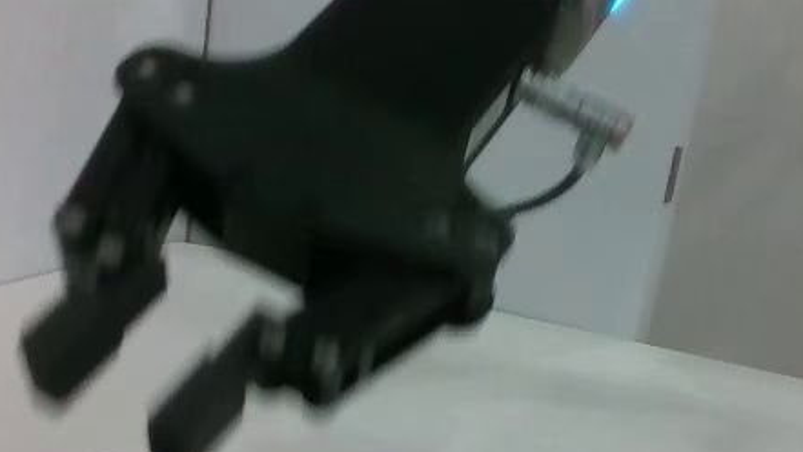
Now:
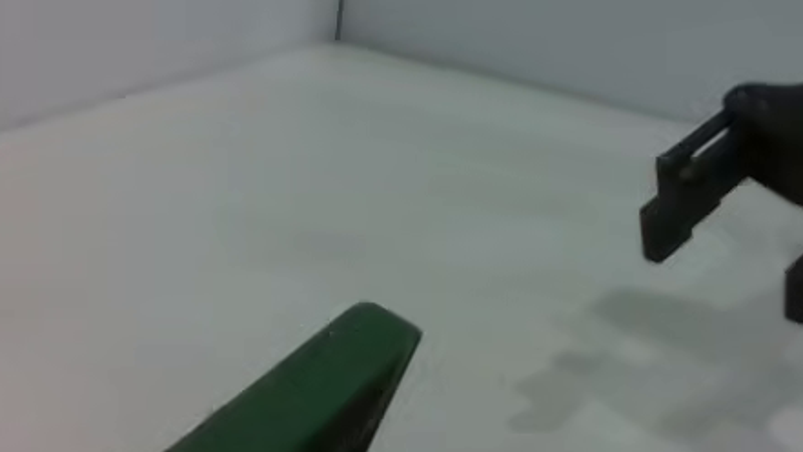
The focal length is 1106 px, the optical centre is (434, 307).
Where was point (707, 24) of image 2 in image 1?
[517, 228]
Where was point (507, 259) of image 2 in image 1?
[311, 435]
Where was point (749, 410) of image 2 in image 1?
out of view
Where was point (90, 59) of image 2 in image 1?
out of view
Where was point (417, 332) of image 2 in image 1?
out of view
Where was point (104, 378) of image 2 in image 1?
out of view
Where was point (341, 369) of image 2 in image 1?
out of view
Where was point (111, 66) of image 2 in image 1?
out of view
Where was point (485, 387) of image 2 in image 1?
out of view
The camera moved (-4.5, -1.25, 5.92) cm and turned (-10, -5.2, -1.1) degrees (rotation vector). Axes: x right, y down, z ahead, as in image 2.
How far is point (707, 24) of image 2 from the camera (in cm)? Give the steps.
Same point in image 1: (517, 228)
Lens distortion: small
Without the rotation = (517, 228) rotated by (10, 5.2, 1.1) degrees = (626, 30)
Disparity in x = 626 - 707 = -81 px
Pixels from centre = 626 - 434 = 192 px
Depth = (focal length * move right - pixels from centre * move ahead) / disparity = (1106 * (-4.5) - 192 * 5.92) / (-81) = (-4977 - 1136.64) / (-81) = -6113.64 / (-81) = 75.5 cm
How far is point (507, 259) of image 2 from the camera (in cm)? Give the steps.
Same point in image 1: (311, 435)
Lens distortion: small
Without the rotation = (311, 435) rotated by (10, 5.2, 1.1) degrees = (412, 240)
Disparity in x = 412 - 507 = -95 px
Pixels from centre = 412 - 434 = -22 px
Depth = (focal length * move right - pixels from centre * move ahead) / disparity = (1106 * (-4.5) - (-22) * 5.92) / (-95) = (-4977 - (-130.24)) / (-95) = -4846.76 / (-95) = 51.0 cm
